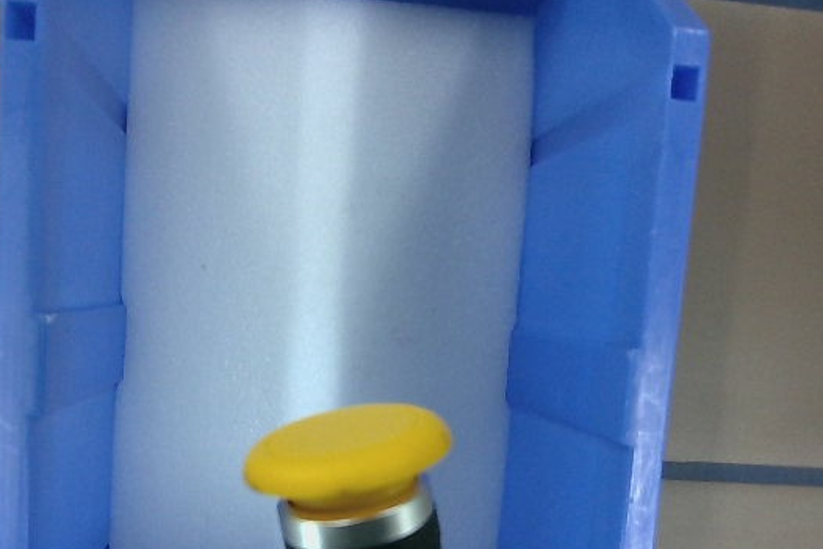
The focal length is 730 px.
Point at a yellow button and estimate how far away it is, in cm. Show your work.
Location: (348, 462)
Edges: (253, 486), (451, 437)
Size in the image = √((451 - 253)² + (486 - 437)²) = 204 px
True size ≈ 4.2 cm
Depth = focal length · true size / size in the image = 730 · 4.2 / 204 = 15.0 cm
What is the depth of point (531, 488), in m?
0.304
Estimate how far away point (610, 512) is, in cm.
24.1
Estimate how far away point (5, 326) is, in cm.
20.6
